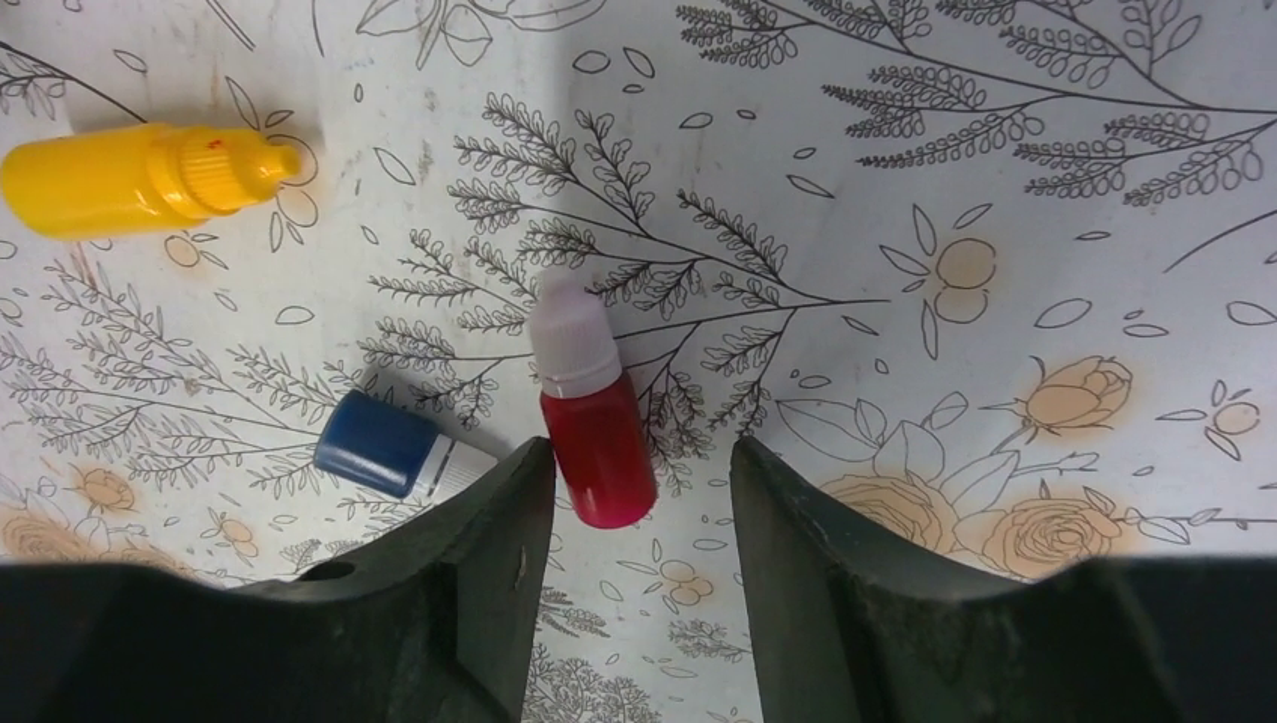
If one arm comes in from the left edge of the photo and another from the right, which arm is nearer to the yellow tube, right or left? Left
If the image were mirrored left-to-right, which side would the small red bottle at 588,390 be on relative to the yellow tube, left or right? Left
